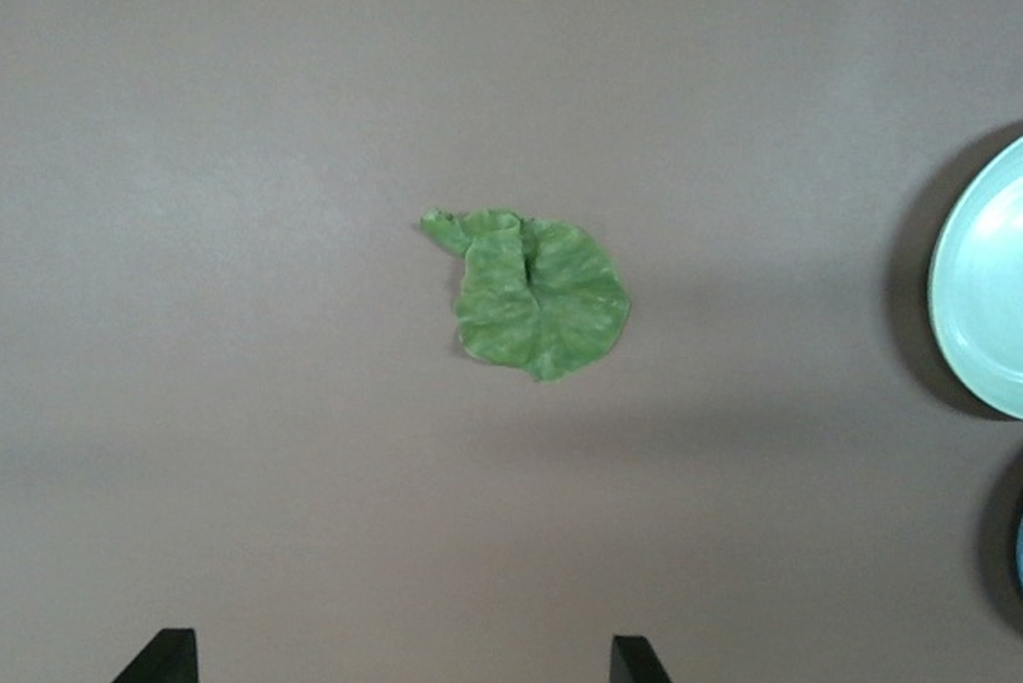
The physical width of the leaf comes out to 106 mm.
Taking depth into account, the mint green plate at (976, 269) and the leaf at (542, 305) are 283 mm apart.
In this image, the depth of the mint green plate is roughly 453 mm.
